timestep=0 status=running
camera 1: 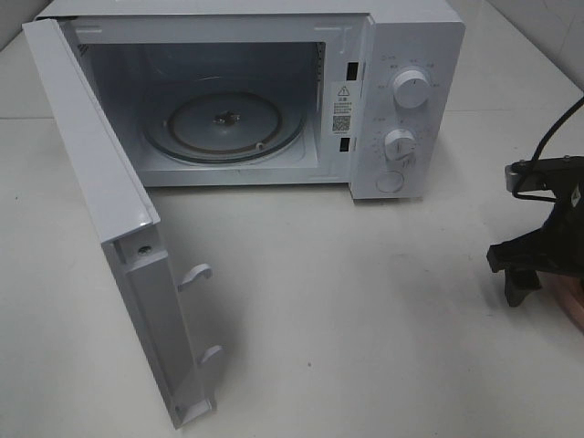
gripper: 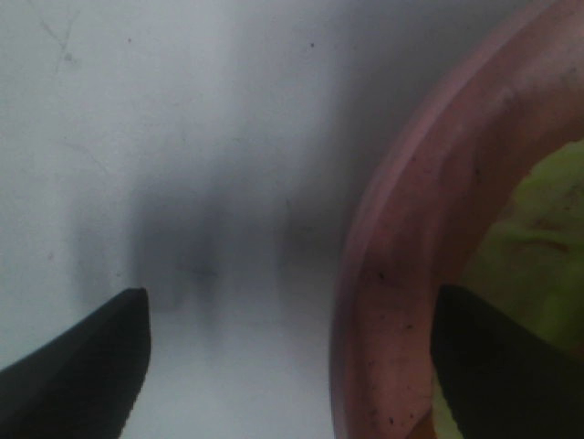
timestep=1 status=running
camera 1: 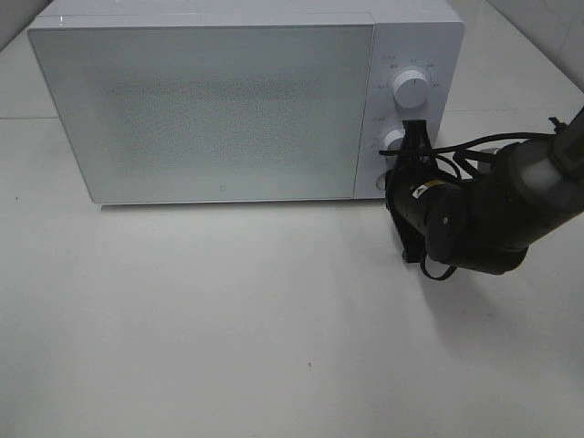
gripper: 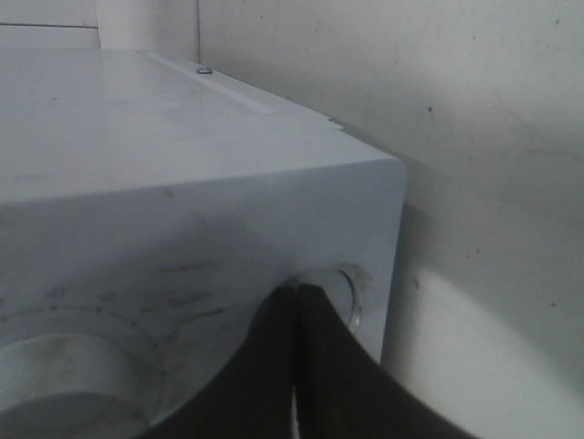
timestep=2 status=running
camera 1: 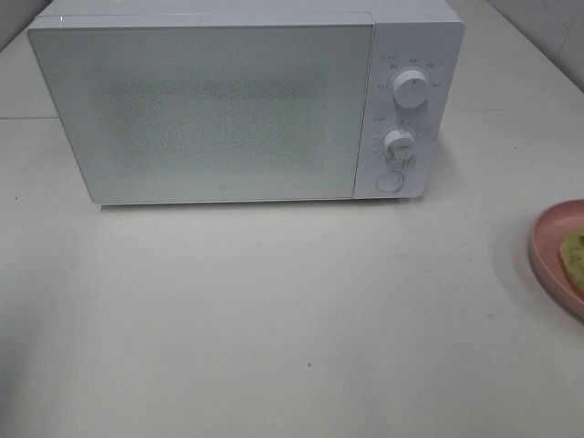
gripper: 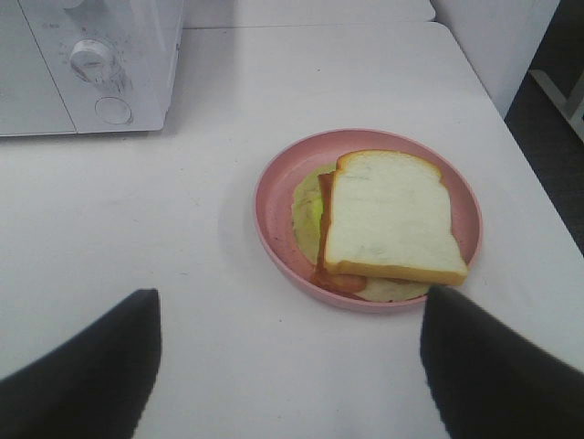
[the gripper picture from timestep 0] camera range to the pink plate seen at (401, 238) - 5.0 inches.
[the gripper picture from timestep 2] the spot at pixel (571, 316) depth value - 15.2 inches.
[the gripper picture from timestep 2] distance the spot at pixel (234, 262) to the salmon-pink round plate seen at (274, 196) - 3.1 inches.
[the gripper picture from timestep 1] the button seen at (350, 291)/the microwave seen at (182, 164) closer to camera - The microwave.
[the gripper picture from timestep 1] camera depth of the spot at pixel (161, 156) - 4.4 inches.
